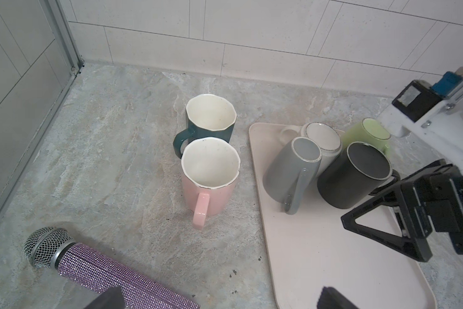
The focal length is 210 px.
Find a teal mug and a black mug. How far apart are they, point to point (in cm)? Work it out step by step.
Teal mug: pixel (211, 115), depth: about 37.2 cm
Black mug: pixel (354, 176), depth: about 34.9 cm
Offset in the image plane: about 26.2 cm
Depth offset = 37.2 - 34.9 = 2.3 cm
Total distance = sqrt(offset in the image plane^2 + depth offset^2) = sqrt(26.2^2 + 2.3^2) = 26.3 cm
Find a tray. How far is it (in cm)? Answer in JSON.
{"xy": [319, 255], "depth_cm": 35.4}
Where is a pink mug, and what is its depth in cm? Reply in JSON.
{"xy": [211, 158], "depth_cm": 32.8}
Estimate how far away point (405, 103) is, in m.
0.21
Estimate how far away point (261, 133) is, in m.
0.49
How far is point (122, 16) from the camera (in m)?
0.51
